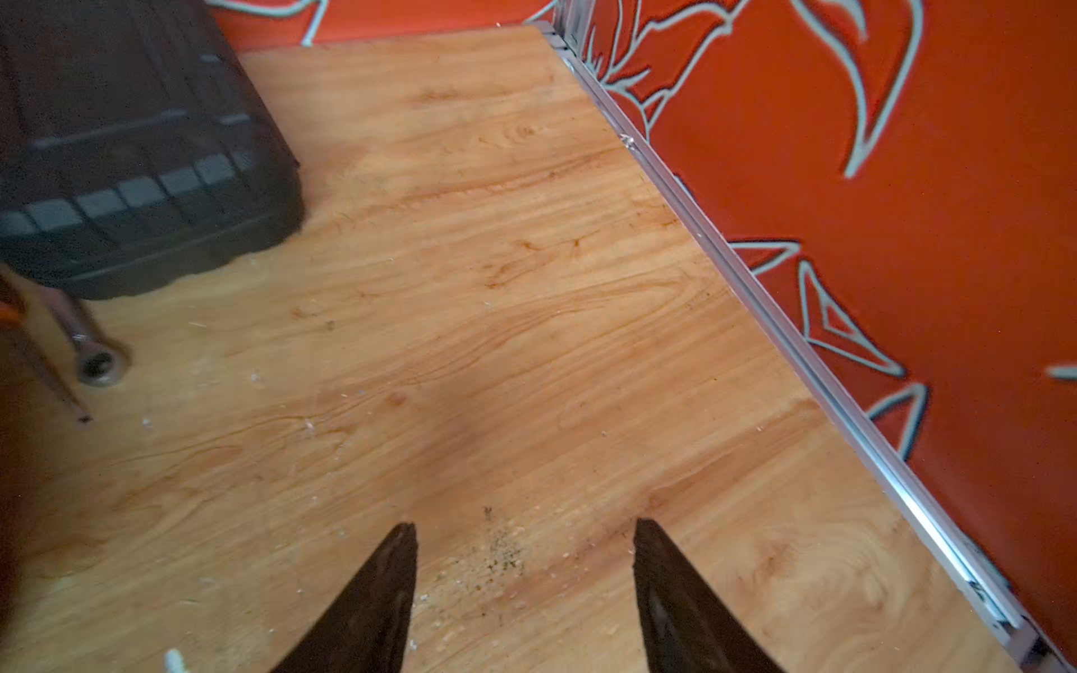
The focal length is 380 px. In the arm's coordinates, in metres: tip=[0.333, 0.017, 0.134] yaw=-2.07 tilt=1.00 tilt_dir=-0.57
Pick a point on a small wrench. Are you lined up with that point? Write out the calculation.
Small wrench: at (102, 363)
Going straight down, the gripper lands at: (506, 556)
Gap right in the image ≈ -0.220 m
Gap up in the image ≈ 0.082 m
Image right, in the arm's axes = (cos(yaw), sin(yaw)) = (cos(-2.07), sin(-2.07)) = (-0.479, -0.878)
Image up, in the arm's axes = (-sin(yaw), cos(yaw)) = (0.878, -0.479)
Move = gap right × image right + gap up × image up = -0.220 × (-0.479, -0.878) + 0.082 × (0.878, -0.479) = (0.177, 0.154) m
New position = tip + move = (0.333, 0.017) + (0.177, 0.154) = (0.510, 0.171) m
Distance to move = √(0.177² + 0.154²) = 0.235 m
Lined up (within 0.02 m)? 0.235 ≥ 0.02, so no
